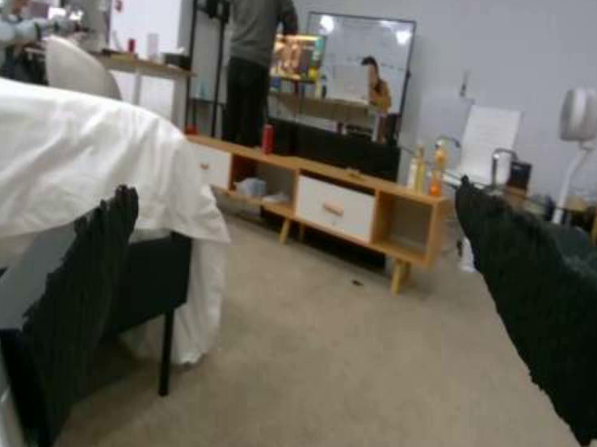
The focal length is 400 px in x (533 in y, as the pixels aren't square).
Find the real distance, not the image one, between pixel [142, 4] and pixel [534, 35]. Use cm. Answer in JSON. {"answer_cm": 384.8}
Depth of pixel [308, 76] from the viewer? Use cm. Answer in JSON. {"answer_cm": 324.2}
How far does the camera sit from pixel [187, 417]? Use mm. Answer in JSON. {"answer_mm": 913}
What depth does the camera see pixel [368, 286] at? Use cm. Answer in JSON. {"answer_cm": 192.5}
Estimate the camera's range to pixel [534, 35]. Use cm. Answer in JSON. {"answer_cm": 376.3}
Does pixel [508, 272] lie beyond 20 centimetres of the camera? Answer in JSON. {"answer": false}
